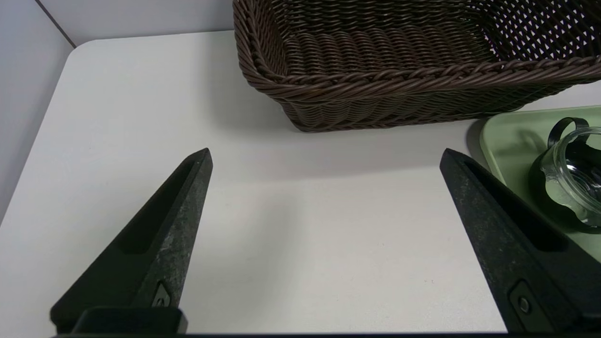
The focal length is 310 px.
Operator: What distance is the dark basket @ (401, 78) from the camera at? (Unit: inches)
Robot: approx. 7.9 inches
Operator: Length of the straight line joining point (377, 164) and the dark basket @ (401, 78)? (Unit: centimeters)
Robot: approx. 9.7 centimeters
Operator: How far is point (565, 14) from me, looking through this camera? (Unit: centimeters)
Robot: approx. 26.7 centimeters
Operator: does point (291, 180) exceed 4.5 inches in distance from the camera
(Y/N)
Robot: Y
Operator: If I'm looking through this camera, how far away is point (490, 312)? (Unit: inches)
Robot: approx. 8.7 inches
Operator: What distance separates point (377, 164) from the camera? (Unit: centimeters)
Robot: approx. 28.0 centimeters
